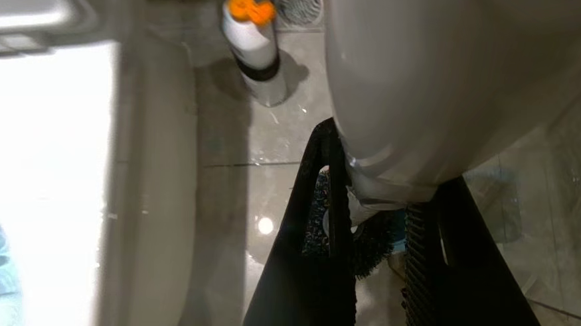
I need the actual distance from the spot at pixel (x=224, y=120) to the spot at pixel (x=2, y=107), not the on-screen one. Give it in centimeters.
44.4 cm
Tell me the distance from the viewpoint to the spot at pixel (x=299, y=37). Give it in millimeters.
770 mm
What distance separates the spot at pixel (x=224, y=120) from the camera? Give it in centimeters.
75.9 cm
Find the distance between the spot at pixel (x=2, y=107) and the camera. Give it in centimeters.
32.6 cm
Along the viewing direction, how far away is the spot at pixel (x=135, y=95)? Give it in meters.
0.365 m
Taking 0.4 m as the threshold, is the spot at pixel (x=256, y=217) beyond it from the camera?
yes
